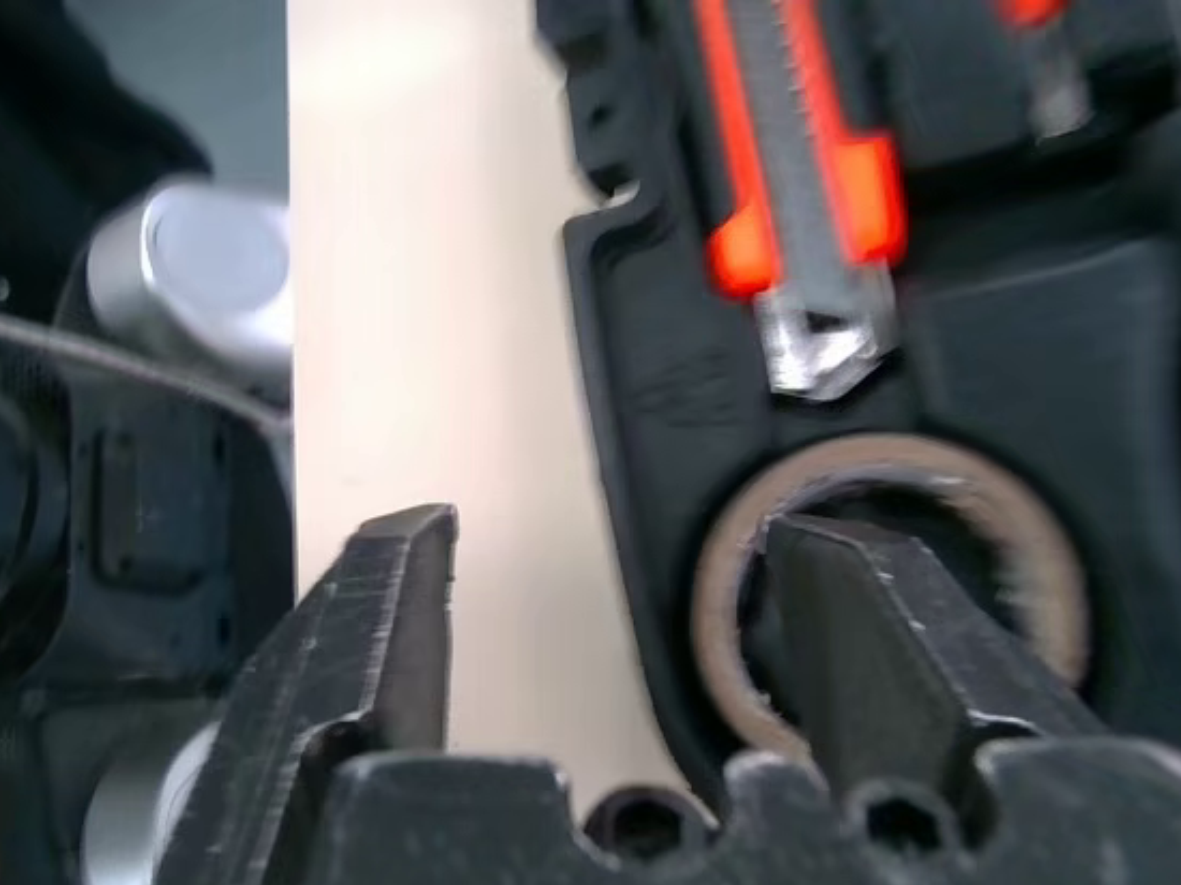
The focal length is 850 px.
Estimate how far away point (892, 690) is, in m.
0.077
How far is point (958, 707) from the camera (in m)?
0.066
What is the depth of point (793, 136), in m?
0.134
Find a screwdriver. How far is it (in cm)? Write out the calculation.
Location: (806, 248)
Opposite edges: (736, 202), (901, 192)
Size in the image = sqrt((901 - 736)^2 + (202 - 192)^2) = 165 px
Actual size: about 2.5 cm
Distance from the camera = focal length * actual size / size in the image = 850 * 2.5 / 165 = 12.9 cm
